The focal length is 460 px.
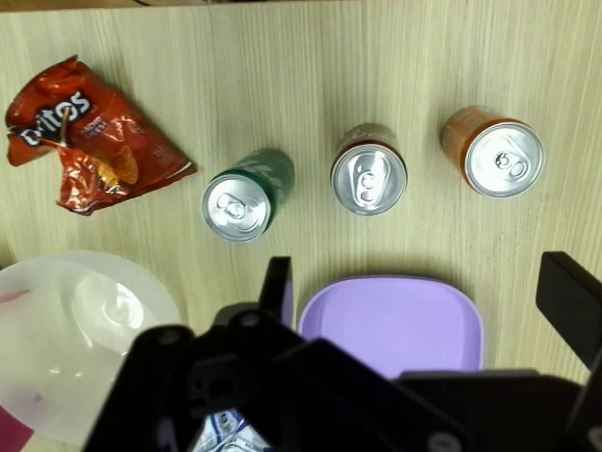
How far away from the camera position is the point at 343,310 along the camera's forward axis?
483mm

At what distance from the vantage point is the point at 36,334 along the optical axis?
1.699 feet

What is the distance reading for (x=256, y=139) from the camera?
17.30 inches

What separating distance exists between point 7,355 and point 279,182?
35.0 cm

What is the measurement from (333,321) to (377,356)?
0.209 feet

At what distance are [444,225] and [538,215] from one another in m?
0.088

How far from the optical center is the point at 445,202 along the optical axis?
433 mm

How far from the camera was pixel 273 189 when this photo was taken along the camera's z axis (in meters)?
0.359

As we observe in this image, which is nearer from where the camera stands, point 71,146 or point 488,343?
point 71,146

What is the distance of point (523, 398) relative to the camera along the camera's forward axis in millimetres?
88

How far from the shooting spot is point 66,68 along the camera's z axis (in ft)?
1.339

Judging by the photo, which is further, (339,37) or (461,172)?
(339,37)

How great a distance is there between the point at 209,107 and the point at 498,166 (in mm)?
264

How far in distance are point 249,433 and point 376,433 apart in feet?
1.460

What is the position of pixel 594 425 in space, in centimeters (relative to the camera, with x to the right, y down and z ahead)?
(4.7, 3.2, 7.1)

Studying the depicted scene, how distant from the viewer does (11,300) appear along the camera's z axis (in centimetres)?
49.9

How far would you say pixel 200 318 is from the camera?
1.676 ft

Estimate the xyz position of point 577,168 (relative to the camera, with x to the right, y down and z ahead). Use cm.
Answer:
(25.3, -5.2, 40.5)

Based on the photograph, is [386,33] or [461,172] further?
[386,33]

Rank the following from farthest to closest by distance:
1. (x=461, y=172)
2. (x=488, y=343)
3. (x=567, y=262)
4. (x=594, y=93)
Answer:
(x=488, y=343), (x=594, y=93), (x=461, y=172), (x=567, y=262)

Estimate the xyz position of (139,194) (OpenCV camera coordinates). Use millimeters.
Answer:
(-152, -30, 445)

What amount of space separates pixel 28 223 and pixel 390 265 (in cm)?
38.0

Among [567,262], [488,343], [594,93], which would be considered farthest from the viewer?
[488,343]
